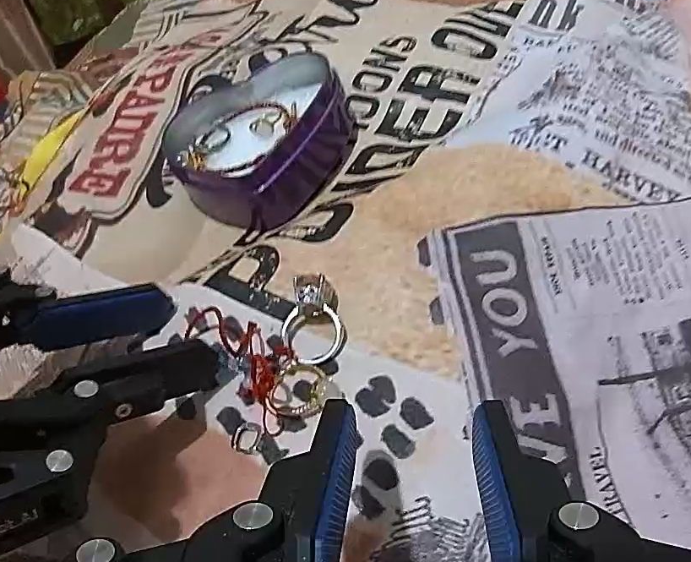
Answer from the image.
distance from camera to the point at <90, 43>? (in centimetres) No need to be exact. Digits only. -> 105
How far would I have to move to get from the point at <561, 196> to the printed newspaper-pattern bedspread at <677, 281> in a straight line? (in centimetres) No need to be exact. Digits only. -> 6
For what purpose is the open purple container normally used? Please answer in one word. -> Storage
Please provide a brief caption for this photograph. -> Gripper jaws near rings on printed fabric
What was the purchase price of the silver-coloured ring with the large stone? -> The price of the ring cannot be determined from the photograph.
